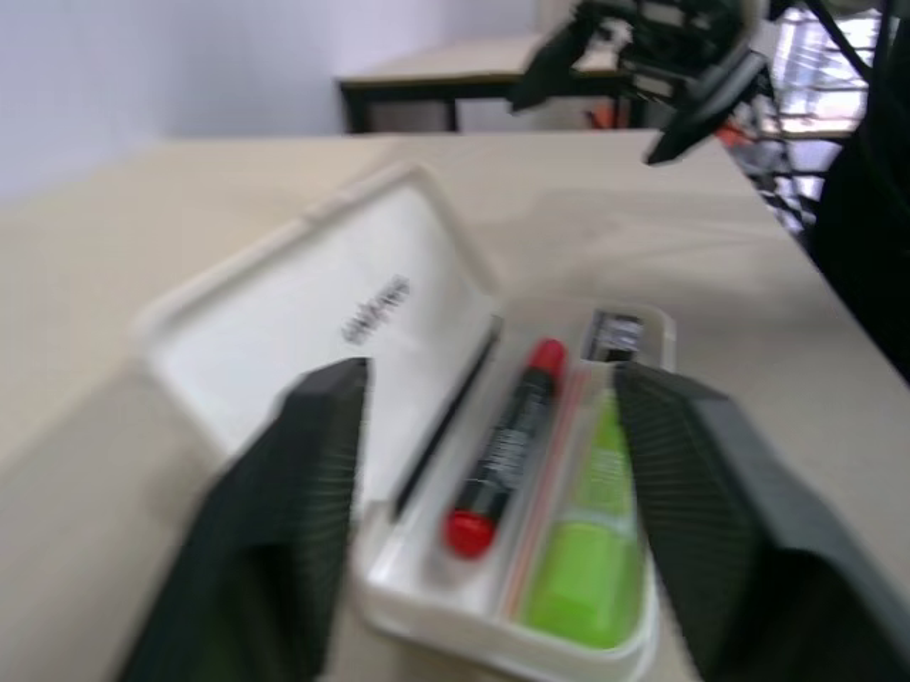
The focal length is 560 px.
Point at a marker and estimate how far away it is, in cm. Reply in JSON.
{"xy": [485, 496], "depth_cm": 18.5}
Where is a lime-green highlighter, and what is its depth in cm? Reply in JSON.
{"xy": [583, 597], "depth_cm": 15.2}
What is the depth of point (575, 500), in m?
0.186
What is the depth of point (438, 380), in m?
0.247
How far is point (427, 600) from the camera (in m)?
0.151
